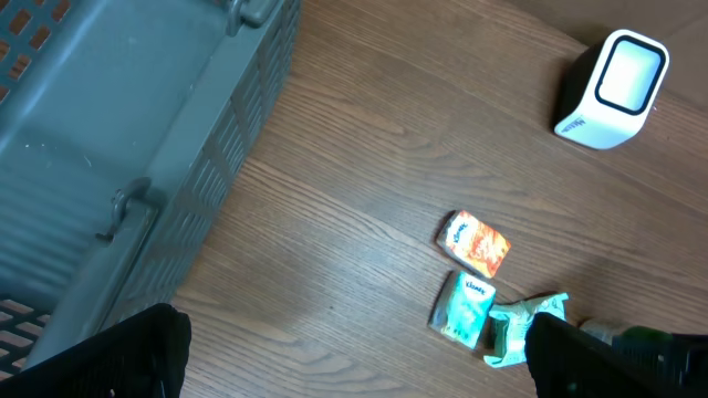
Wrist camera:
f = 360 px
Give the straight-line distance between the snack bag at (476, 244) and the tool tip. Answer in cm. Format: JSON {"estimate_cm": 35.7}
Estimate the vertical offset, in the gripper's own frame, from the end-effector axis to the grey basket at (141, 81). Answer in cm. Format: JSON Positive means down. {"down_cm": -1.7}
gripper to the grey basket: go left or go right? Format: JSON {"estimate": "left"}
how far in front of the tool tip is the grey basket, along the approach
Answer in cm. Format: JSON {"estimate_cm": 33.9}
